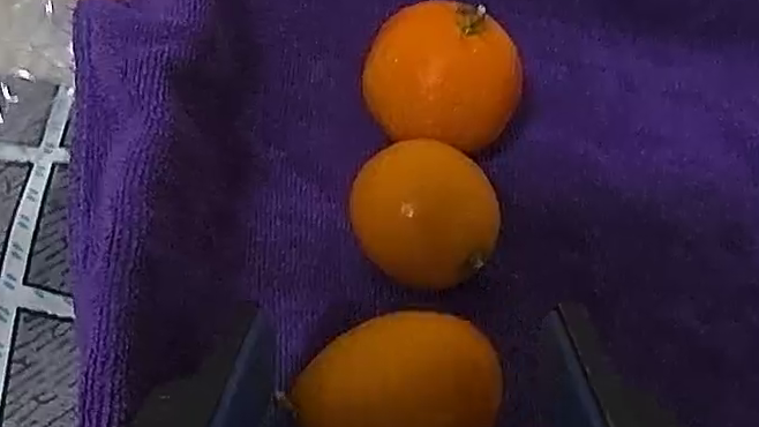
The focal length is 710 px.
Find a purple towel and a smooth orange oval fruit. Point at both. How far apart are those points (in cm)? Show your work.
Purple towel: at (671, 179), depth ≈ 21.2 cm
Smooth orange oval fruit: at (421, 205), depth ≈ 15.0 cm
Gap in the image plane ≈ 8.0 cm
Depth gap = 21.2 − 15.0 = 6.2 cm
Total distance = √(gap in the image plane² + depth gap²) = √(8.0² + 6.2²) = 10.1 cm
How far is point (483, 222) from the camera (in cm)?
15.6
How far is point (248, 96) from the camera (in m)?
0.182
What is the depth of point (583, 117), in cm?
22.2
